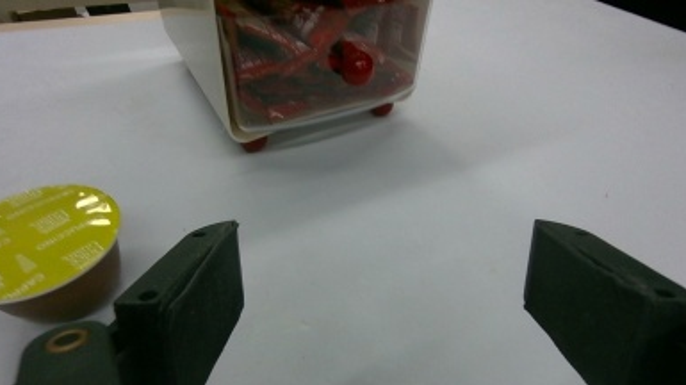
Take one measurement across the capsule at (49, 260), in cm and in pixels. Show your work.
True size ~ 5.0 cm
Edges: (49, 188), (49, 321)
Apparent size = 321 - 188 = 133 px
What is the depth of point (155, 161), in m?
0.219
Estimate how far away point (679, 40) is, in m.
0.432
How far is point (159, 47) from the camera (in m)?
0.326
